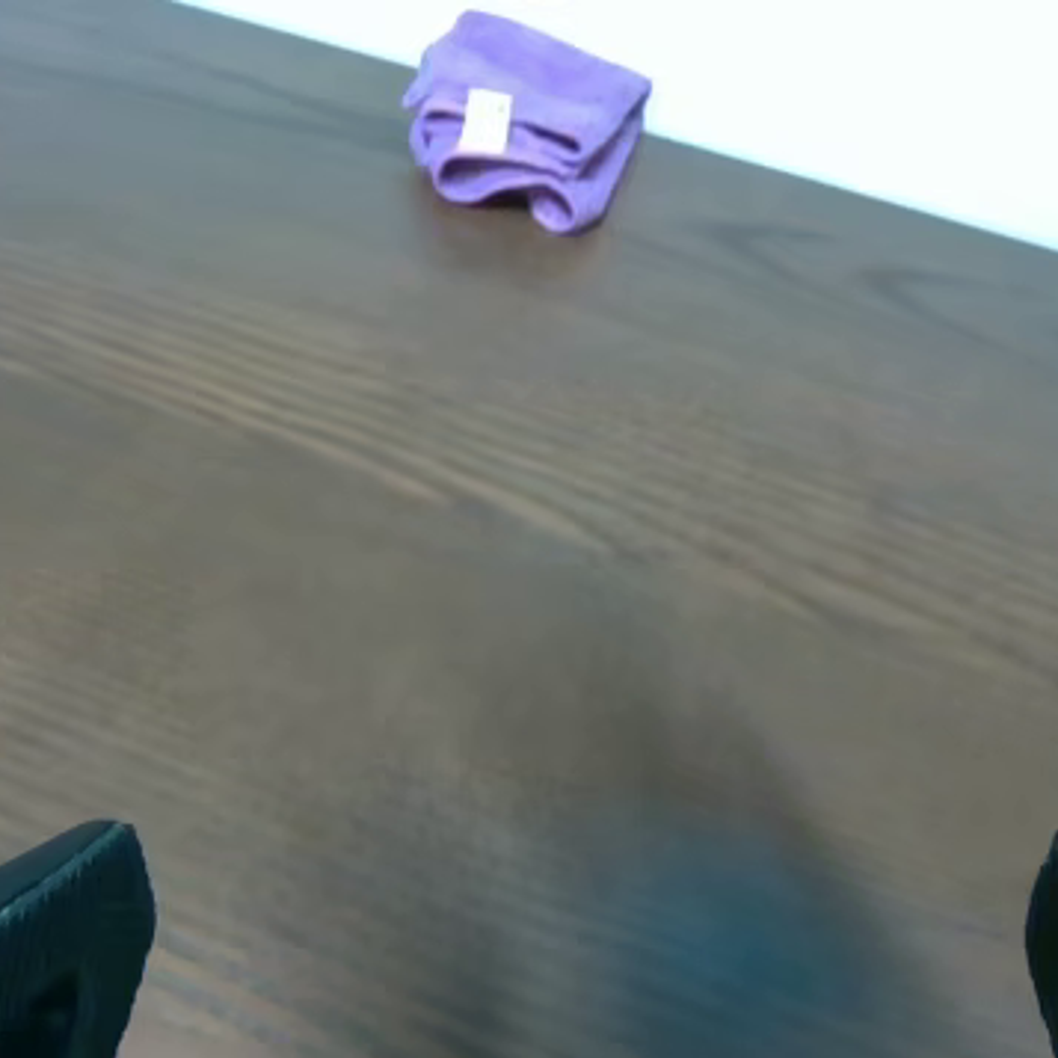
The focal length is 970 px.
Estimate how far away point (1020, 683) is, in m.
0.332
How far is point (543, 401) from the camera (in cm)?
39.2
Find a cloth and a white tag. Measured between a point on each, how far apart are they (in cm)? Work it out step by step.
Cloth: at (579, 99), depth: about 50.9 cm
White tag: at (487, 114), depth: about 46.1 cm
Difference across the image: about 5.3 cm
Depth difference = 50.9 - 46.1 = 4.8 cm
Total distance = sqrt(difference across the image^2 + depth difference^2) = sqrt(5.3^2 + 4.8^2) = 7.2 cm
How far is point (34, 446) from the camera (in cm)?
33.0
